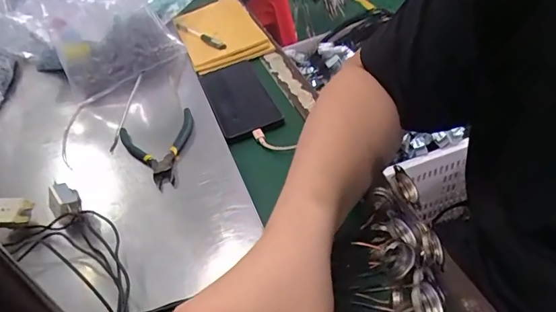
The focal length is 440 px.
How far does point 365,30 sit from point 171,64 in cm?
116.3

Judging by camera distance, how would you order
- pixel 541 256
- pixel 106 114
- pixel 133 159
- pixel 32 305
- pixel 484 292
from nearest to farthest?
pixel 32 305 < pixel 541 256 < pixel 484 292 < pixel 133 159 < pixel 106 114

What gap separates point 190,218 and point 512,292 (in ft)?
0.948

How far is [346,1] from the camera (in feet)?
7.595

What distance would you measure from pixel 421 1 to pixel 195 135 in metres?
0.289

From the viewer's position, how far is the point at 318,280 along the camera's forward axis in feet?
0.832

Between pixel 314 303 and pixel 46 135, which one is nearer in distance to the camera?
pixel 314 303

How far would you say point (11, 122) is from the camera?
0.630 m

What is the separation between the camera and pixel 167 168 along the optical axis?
483mm

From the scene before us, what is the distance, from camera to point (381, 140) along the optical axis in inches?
14.97

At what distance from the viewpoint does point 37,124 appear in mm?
603

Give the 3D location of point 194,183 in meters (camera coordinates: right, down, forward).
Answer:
(-0.087, 0.029, 0.463)

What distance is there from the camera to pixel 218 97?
1.980 ft

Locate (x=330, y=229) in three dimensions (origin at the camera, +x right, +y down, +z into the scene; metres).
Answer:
(0.033, 0.046, 0.275)

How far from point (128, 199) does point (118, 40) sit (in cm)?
27.7

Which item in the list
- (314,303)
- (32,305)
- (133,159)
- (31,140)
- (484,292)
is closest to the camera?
(32,305)

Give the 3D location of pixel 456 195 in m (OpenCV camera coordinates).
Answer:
(0.505, 0.111, 1.247)

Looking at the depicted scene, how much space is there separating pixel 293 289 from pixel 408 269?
0.328 feet

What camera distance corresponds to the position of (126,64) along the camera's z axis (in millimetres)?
640

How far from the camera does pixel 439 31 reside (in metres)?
0.342

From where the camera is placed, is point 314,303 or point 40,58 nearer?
point 314,303

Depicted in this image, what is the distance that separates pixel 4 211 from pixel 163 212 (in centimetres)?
15.9

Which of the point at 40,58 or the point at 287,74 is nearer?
the point at 287,74
